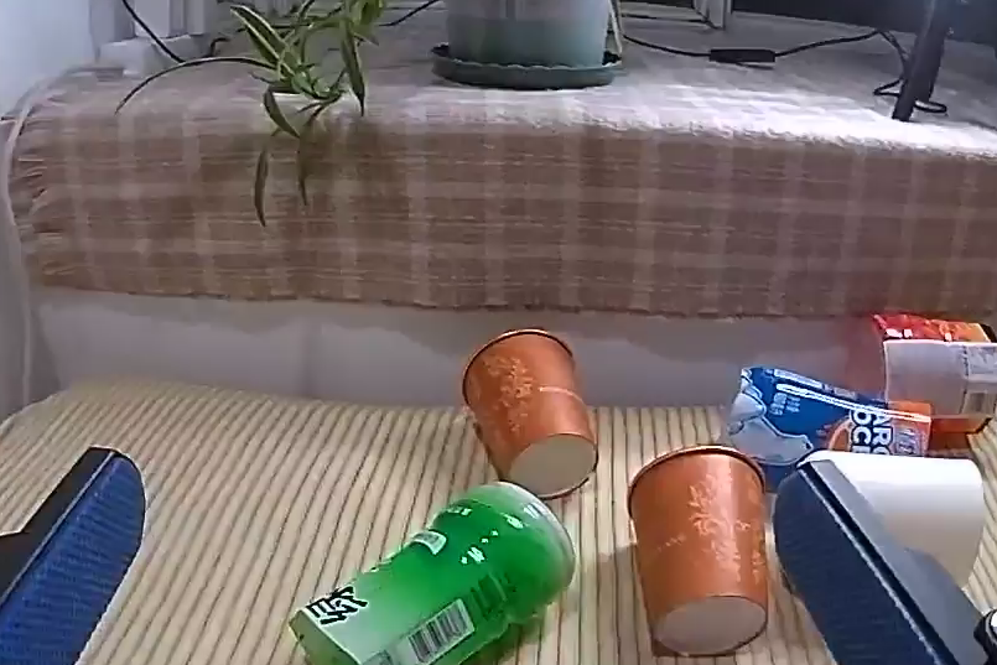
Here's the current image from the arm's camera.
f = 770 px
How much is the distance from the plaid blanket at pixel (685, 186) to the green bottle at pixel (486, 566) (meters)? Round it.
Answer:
0.27 m
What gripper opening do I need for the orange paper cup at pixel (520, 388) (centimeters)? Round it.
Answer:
6 cm
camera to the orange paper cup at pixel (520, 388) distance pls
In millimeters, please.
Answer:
422 mm
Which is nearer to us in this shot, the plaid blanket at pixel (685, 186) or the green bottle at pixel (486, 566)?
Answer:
The green bottle
